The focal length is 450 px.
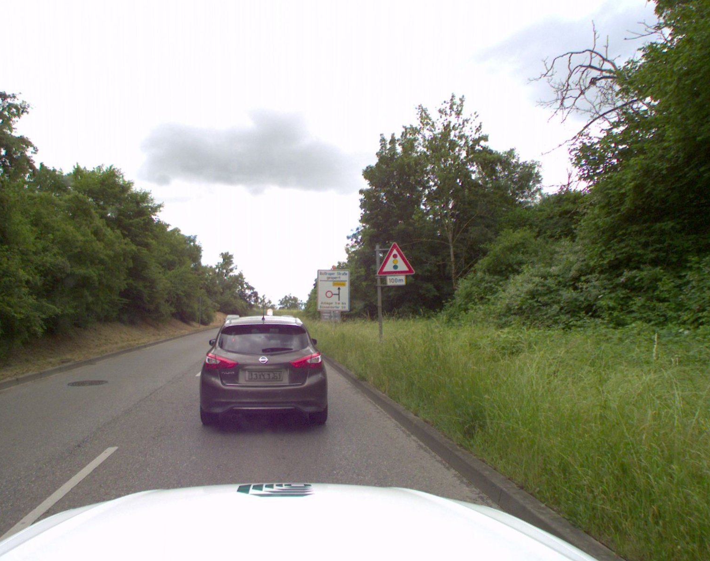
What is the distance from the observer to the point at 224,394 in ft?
18.2

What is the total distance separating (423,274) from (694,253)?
887 inches

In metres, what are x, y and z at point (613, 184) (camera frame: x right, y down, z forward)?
(6.85, -2.53, 14.34)

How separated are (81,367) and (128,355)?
386 centimetres

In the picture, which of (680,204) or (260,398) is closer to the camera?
(260,398)

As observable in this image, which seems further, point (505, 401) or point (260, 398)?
point (260, 398)

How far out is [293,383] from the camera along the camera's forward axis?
227 inches

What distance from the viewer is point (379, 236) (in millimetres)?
32387

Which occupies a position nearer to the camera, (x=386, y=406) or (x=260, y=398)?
(x=260, y=398)

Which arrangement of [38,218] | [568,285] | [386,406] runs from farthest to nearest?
1. [568,285]
2. [38,218]
3. [386,406]

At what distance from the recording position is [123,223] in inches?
983

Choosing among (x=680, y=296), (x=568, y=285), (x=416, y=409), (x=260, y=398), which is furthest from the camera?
(x=568, y=285)

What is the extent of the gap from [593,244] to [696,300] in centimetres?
472

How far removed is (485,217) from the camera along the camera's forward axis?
35132 mm

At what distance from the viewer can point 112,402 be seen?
7135 mm

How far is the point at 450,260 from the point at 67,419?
27.4 metres

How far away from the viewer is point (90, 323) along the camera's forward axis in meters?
18.4

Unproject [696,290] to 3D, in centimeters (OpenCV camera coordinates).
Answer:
(741, 28, 1188)

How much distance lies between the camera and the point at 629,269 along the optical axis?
1433 centimetres

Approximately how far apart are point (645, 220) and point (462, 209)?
667 inches

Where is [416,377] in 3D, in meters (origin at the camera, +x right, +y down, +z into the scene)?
(0.83, 1.44, 6.95)

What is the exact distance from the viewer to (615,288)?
46.8 ft

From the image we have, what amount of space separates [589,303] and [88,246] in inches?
620
